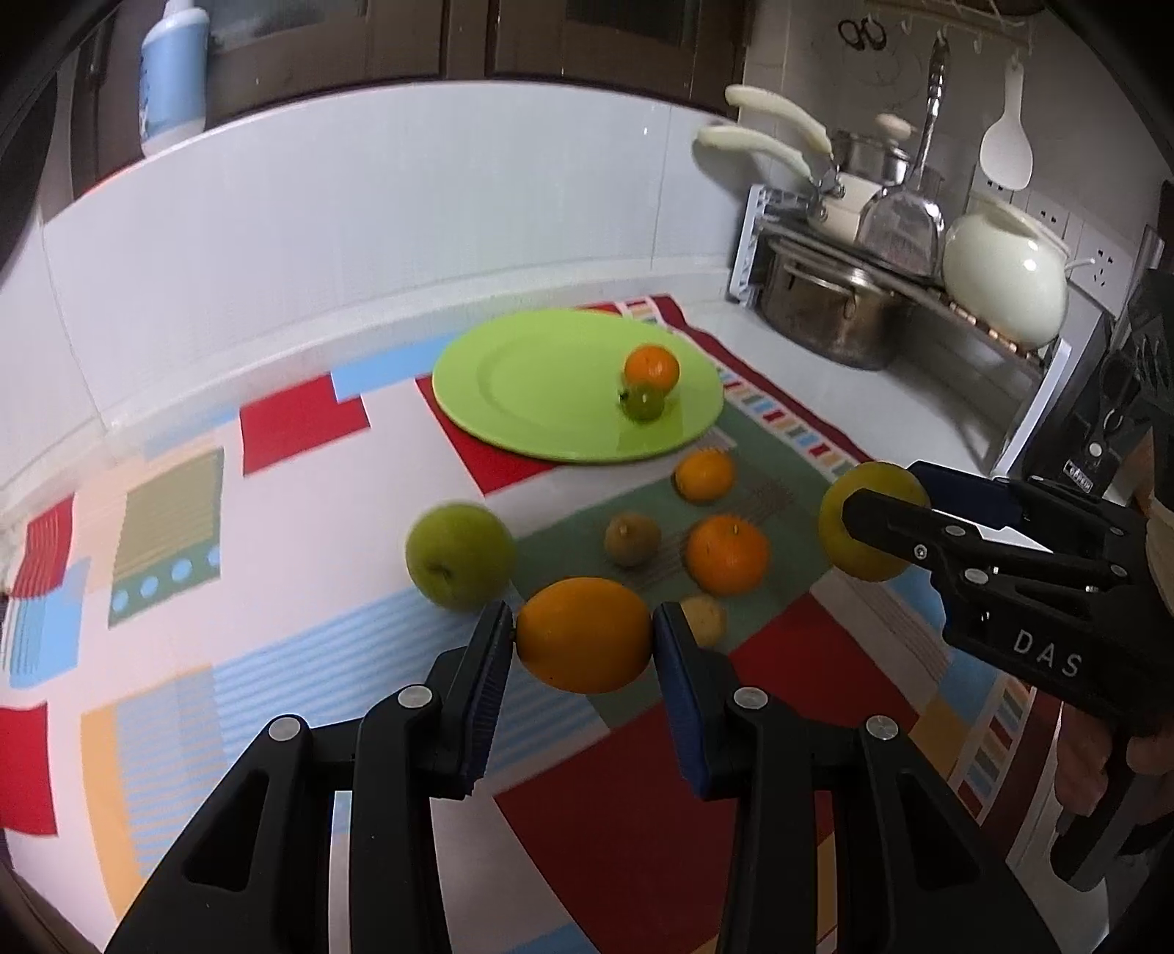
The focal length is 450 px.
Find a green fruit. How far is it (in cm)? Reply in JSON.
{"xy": [458, 551], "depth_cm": 17.9}
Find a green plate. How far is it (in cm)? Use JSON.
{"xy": [532, 382], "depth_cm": 33.8}
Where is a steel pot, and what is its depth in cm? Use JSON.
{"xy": [821, 303], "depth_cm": 40.9}
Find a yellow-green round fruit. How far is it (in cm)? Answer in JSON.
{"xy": [862, 561], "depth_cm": 15.2}
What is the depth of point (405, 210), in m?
0.291
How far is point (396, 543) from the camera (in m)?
0.228
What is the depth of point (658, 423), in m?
0.302
